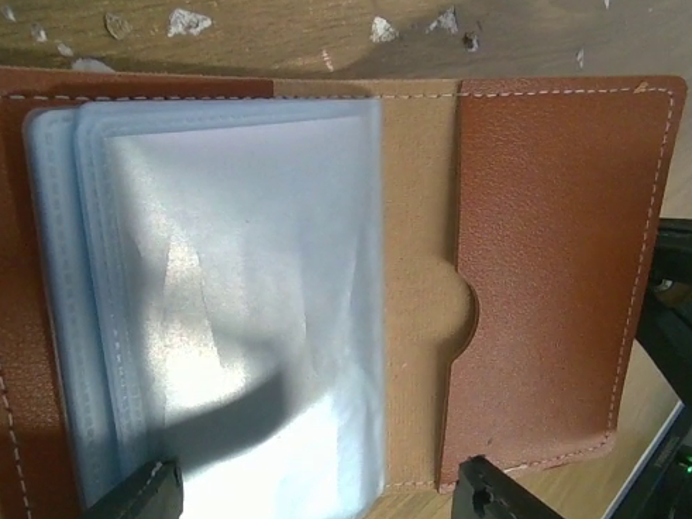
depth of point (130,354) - 8 cm
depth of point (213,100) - 9 cm
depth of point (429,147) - 12 cm
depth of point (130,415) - 8 cm
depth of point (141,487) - 8 cm
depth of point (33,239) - 8 cm
